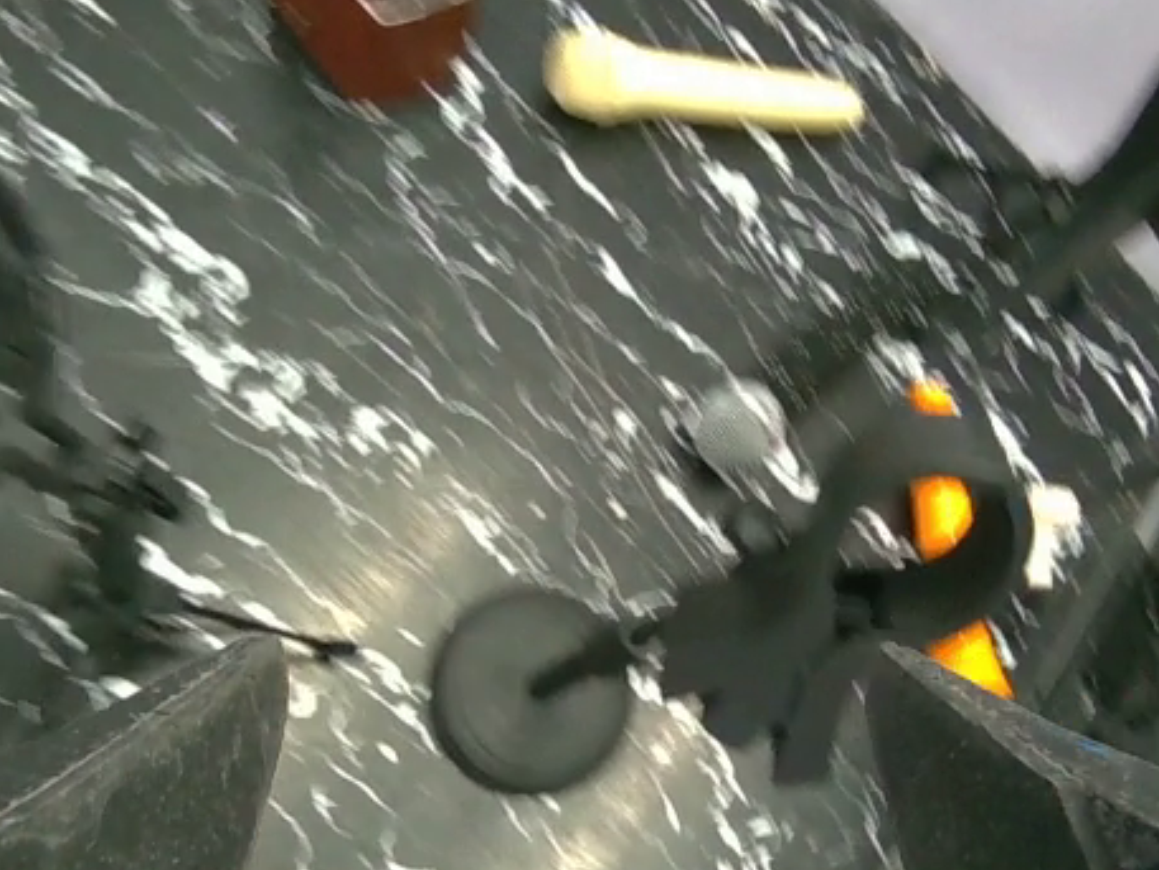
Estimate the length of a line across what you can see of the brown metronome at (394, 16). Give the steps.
Physical size ≈ 11.4 cm
Endpoints: (282, 16), (472, 16)
Size in pixels = 472 - 282 = 190 px
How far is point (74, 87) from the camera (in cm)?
53.5
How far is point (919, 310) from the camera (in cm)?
71.0
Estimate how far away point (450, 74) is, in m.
0.620
